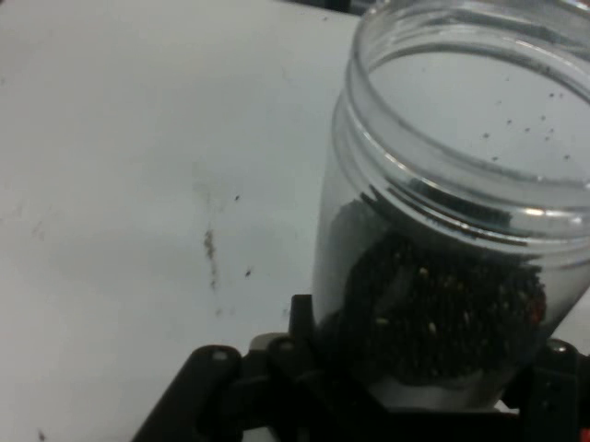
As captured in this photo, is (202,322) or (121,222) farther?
(121,222)

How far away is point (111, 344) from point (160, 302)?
3.1 cm

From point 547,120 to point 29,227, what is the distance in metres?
0.361

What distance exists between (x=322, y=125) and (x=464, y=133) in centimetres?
10.2

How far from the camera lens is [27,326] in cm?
26.7

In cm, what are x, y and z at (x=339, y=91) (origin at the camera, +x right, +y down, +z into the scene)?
(3.3, -9.6, 41.3)

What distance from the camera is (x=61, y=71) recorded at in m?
0.390

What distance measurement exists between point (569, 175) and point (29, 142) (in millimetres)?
351

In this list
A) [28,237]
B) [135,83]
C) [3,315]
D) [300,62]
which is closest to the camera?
[3,315]

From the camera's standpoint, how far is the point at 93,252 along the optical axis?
11.72 inches

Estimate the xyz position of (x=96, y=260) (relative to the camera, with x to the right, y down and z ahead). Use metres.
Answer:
(-0.104, 0.021, 0.295)

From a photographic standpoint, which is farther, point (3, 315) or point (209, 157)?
point (209, 157)

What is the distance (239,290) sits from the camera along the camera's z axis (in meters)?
0.293

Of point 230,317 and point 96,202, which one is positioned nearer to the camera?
point 230,317

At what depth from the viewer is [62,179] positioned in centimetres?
32.8

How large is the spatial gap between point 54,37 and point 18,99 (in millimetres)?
74

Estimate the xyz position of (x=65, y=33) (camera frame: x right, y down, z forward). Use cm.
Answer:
(-17.0, -13.9, 41.8)

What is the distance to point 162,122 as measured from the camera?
368 millimetres

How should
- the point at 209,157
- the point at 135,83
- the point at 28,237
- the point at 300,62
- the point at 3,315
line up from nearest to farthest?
the point at 3,315 → the point at 28,237 → the point at 209,157 → the point at 135,83 → the point at 300,62

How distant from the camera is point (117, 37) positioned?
0.422m

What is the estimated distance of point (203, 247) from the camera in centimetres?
30.8

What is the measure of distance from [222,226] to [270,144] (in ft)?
0.252

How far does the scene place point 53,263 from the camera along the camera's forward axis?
11.43 inches
